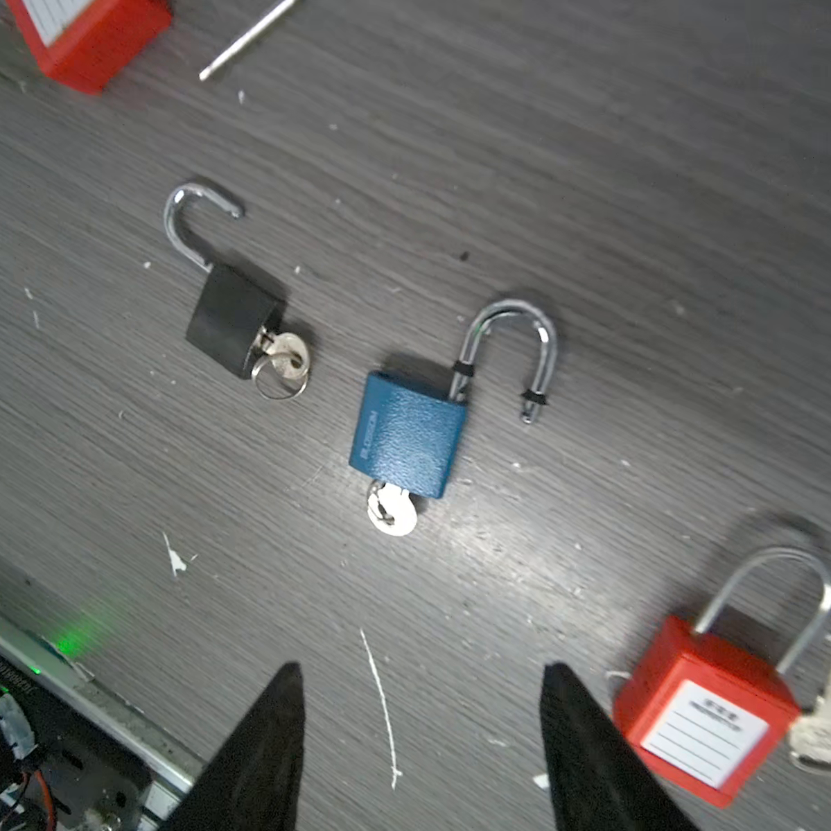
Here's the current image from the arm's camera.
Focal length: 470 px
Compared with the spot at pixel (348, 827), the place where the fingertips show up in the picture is higher.
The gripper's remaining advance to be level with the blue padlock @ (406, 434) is 0.08 m.
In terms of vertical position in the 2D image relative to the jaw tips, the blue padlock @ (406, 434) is further up.
